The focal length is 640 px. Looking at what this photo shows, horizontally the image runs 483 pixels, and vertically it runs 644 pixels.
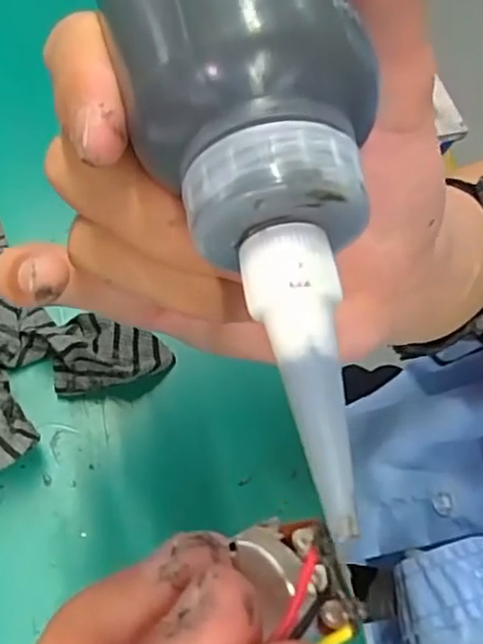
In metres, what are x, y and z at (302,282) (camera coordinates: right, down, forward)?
(0.008, -0.006, 0.097)

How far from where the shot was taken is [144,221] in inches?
5.12

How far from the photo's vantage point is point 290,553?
9.9cm

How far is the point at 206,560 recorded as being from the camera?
92 millimetres

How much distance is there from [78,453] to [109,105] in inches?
9.03

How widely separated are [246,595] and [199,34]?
0.081 m

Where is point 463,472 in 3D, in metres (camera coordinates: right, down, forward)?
(0.103, 0.071, 0.345)

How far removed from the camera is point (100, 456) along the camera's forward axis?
0.310 meters

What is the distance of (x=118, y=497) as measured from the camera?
0.306 meters

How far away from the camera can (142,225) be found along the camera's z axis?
13.1 centimetres

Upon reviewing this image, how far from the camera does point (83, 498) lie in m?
0.302

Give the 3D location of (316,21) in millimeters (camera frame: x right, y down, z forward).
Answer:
(11, -49, 102)

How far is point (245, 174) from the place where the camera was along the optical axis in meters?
0.098

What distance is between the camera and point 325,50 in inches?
4.10
